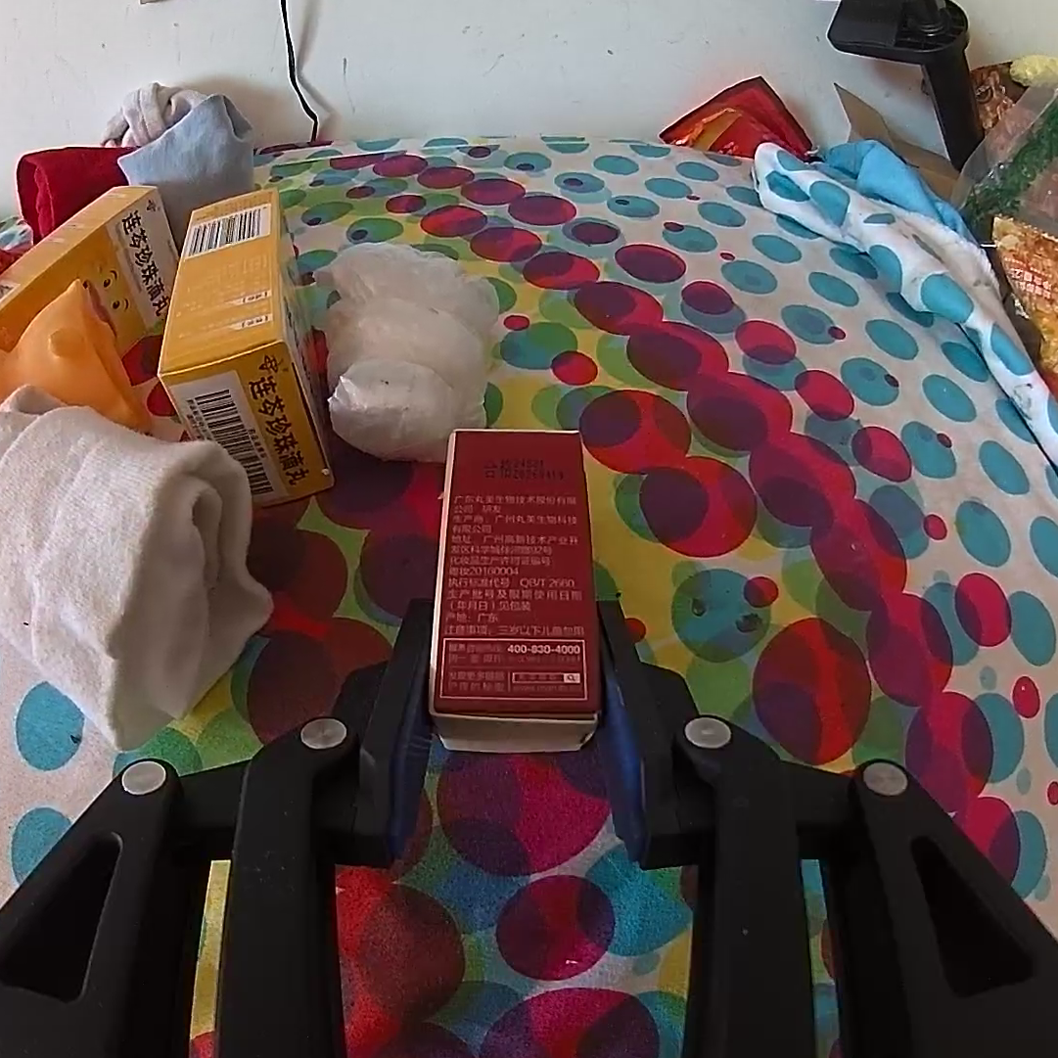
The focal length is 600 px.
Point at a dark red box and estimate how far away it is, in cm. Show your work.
Location: (517, 576)
Endpoints: (435, 590), (594, 590)
Size in pixels = 594 − 435 = 159 px
Physical size ≈ 2.8 cm
Distance from the camera = focal length × physical size ÷ size in pixels = 600 × 2.8 ÷ 159 = 10.6 cm
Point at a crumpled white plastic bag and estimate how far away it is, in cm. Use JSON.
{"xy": [407, 361], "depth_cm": 13.5}
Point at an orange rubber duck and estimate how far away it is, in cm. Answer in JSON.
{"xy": [23, 372], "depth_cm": 12.0}
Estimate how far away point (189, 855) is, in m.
0.06
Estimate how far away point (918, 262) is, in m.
0.20
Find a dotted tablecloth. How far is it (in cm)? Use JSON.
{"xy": [857, 537], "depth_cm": 14.5}
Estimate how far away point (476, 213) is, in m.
0.25
